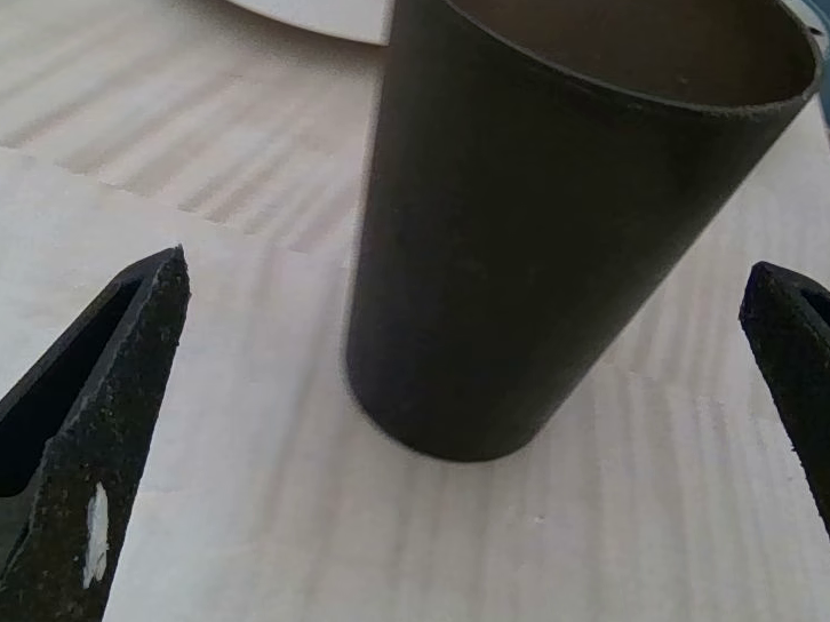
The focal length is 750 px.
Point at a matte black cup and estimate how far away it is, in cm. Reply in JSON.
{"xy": [503, 270], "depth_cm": 15.0}
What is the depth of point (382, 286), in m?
0.17
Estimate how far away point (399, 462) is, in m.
0.20
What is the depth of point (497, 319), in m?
0.16
